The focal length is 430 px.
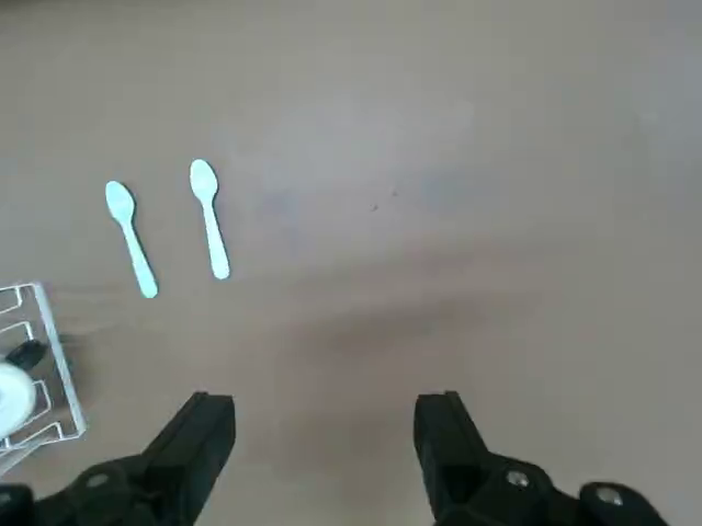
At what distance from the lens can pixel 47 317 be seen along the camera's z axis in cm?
58.0

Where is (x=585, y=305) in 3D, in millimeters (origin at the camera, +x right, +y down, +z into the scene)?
(314, 51, 574)

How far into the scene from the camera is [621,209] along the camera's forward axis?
1.817ft

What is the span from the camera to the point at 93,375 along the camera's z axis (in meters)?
0.59

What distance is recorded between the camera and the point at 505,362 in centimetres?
58.7

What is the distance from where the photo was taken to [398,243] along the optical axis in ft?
1.85

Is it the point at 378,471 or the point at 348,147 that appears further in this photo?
the point at 378,471

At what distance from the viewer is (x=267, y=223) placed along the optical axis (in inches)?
22.05

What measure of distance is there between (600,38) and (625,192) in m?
0.19

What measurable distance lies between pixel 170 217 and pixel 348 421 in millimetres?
371

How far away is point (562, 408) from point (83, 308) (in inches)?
26.83

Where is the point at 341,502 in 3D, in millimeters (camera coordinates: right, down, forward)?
(-19, 346, 620)

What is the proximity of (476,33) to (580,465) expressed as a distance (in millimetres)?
610

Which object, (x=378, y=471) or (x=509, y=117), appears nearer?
(x=509, y=117)

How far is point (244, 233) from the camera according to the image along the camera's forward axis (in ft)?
1.84

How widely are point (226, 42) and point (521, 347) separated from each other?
0.56 meters

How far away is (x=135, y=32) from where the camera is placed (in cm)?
52.3

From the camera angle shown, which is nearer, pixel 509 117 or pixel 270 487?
pixel 509 117

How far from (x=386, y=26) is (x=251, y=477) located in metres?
0.64

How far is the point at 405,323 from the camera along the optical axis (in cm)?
58.0

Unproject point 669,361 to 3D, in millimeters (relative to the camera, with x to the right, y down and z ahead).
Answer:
(438, 130, 584)
